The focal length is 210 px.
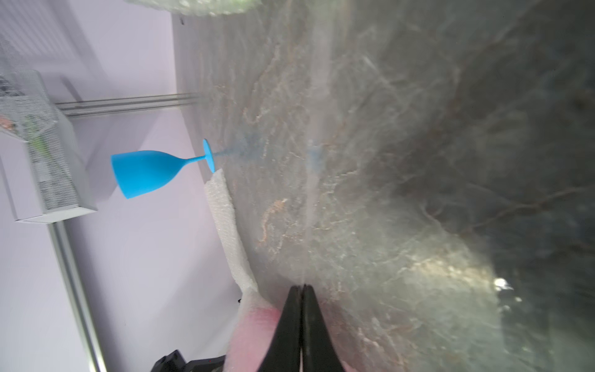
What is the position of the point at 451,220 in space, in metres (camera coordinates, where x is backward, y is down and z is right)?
(-0.082, 0.015, 0.059)

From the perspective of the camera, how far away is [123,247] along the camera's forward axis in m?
0.634

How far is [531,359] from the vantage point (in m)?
0.072

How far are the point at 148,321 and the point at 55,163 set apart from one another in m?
0.473

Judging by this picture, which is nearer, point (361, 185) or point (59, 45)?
point (361, 185)

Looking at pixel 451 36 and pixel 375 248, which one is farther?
pixel 375 248

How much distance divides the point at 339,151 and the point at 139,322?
2.690ft

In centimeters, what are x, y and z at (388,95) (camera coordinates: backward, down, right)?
(-8.9, -3.4, 3.8)

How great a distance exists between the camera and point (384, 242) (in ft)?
0.370

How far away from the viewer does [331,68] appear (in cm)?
11.2

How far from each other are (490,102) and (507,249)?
45 millimetres

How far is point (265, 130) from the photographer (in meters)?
0.197

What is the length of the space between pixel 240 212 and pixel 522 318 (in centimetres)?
34.6

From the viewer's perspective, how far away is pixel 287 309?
0.252 ft

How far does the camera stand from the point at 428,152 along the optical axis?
82 mm

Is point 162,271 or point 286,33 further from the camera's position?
point 162,271

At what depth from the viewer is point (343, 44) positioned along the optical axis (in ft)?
0.333
